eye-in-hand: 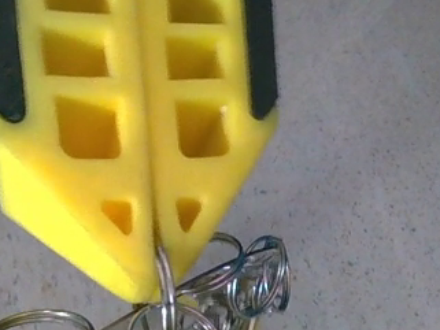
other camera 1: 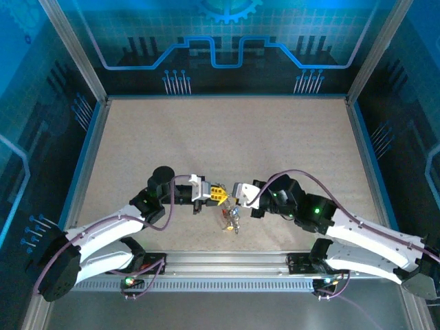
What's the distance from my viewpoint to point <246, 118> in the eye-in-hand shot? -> roughly 3.9 inches
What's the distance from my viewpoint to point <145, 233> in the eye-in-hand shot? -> roughly 3.5 inches
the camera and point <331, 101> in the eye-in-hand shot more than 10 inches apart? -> yes
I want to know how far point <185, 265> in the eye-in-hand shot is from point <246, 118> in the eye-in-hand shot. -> roughly 1.1 inches
